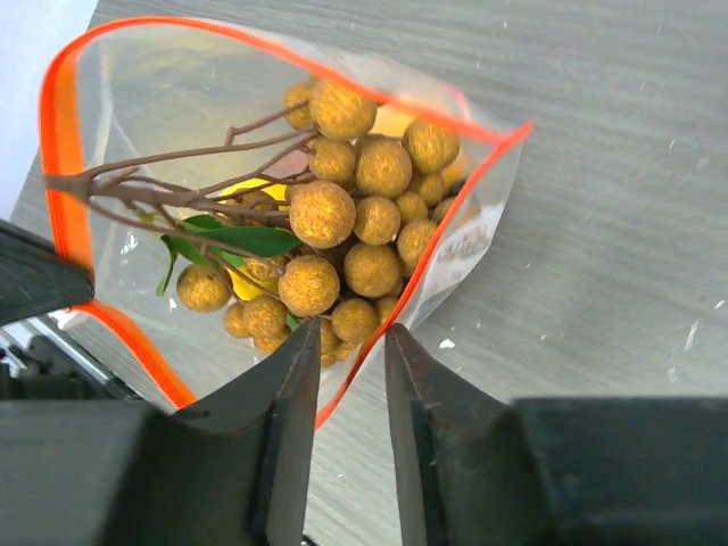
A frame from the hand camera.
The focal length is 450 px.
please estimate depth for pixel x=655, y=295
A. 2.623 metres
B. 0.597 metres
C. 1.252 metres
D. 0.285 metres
D.
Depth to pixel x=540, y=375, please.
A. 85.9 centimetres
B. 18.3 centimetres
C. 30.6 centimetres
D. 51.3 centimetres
C.
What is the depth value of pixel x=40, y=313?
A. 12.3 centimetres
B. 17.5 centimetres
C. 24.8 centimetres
B.
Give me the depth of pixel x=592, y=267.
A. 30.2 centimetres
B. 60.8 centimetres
A.
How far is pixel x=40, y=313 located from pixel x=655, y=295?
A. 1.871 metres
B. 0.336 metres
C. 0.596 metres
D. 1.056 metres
B.
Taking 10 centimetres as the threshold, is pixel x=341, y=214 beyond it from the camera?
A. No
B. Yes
B.
